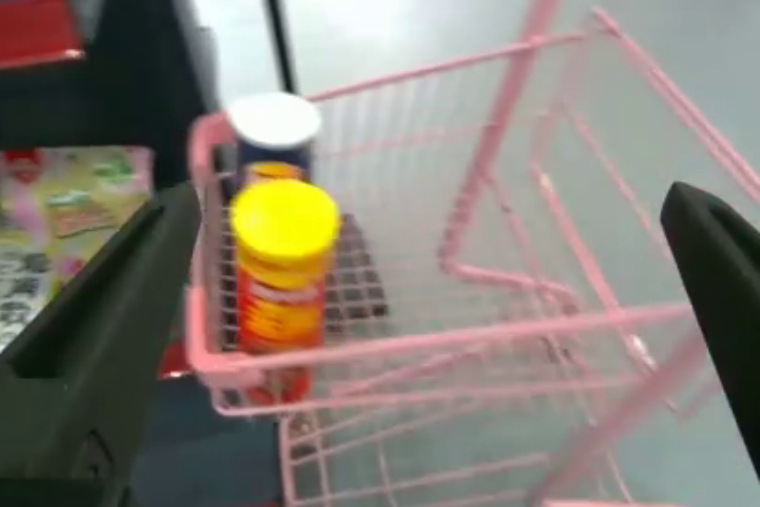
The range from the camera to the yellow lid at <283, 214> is 40.0cm.
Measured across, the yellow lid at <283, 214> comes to 6.9cm.
